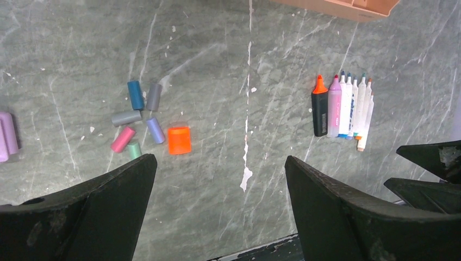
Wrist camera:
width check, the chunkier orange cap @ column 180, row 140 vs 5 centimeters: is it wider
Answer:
no
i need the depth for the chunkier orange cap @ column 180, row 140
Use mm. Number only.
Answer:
283
